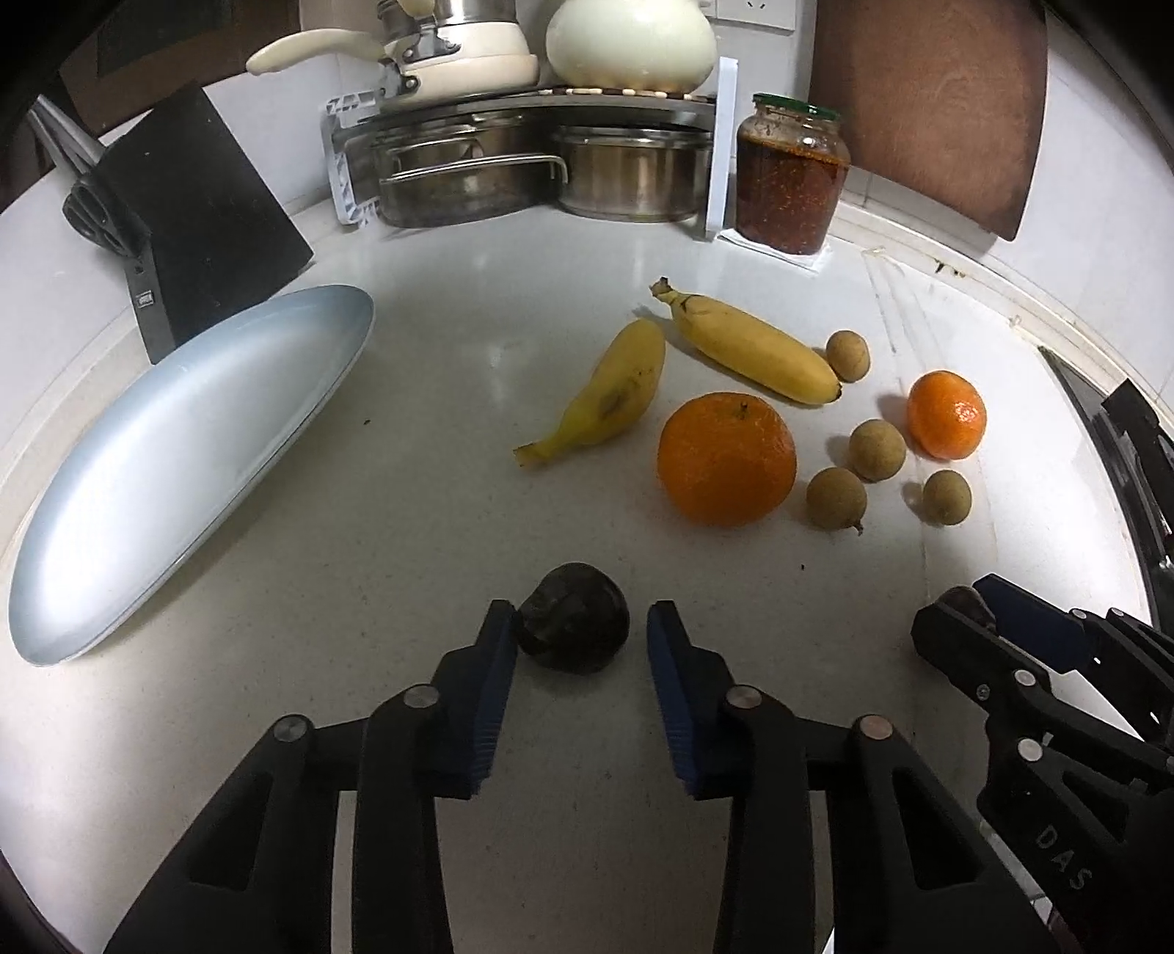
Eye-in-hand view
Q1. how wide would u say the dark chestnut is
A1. 2.7 centimetres

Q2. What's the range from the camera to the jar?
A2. 27.3 centimetres

